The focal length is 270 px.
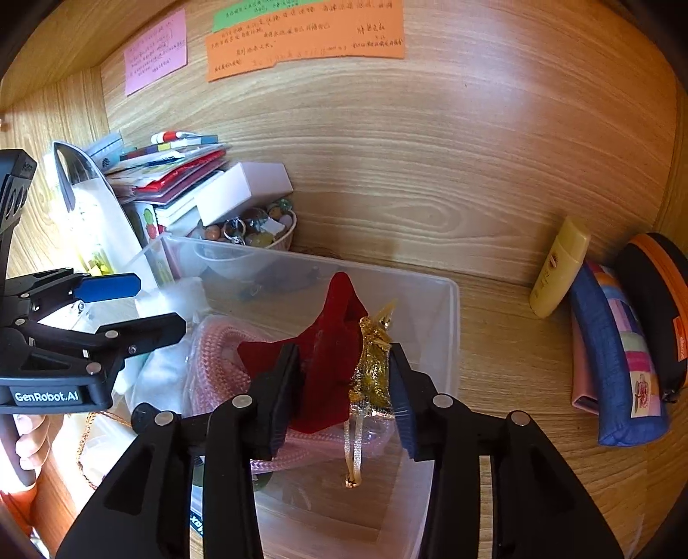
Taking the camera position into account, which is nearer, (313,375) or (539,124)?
(313,375)

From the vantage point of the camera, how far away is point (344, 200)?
0.263 m

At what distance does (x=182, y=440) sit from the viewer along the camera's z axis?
0.198ft

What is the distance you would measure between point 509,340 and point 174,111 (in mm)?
454

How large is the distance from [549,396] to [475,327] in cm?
9.7

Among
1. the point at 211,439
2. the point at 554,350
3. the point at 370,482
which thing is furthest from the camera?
the point at 554,350

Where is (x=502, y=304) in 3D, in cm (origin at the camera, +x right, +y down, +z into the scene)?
(16.5, 1.9, 23.4)

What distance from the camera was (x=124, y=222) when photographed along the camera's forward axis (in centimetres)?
18.9

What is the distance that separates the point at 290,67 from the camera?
0.601 ft

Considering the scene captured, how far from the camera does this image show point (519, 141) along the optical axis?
167mm

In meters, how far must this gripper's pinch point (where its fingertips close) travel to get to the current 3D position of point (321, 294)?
0.076

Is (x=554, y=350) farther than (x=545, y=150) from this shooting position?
Yes

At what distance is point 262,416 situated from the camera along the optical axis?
0.231ft

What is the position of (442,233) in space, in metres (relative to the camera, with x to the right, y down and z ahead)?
(0.104, -0.053, 0.253)

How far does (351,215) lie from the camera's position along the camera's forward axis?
272 millimetres

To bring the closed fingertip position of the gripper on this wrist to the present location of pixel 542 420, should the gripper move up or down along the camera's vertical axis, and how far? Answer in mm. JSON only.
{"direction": "down", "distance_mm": 67}

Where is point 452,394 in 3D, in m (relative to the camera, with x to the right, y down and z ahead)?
(0.048, 0.047, 0.100)

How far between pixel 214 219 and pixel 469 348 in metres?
0.258

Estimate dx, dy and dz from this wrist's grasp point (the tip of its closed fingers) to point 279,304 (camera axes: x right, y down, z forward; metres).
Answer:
(-0.054, -0.021, 0.100)

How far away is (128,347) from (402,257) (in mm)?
261

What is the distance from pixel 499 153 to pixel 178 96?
1.186ft

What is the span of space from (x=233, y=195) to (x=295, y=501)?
23.7 centimetres

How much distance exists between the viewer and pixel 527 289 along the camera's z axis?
0.246m

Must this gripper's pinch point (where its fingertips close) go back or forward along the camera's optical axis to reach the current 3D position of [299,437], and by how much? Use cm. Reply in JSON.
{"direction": "back", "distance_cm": 3.1}

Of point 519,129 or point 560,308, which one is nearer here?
point 519,129

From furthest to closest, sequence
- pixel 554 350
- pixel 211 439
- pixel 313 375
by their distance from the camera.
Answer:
1. pixel 554 350
2. pixel 313 375
3. pixel 211 439

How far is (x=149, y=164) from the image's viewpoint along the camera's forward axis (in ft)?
0.652
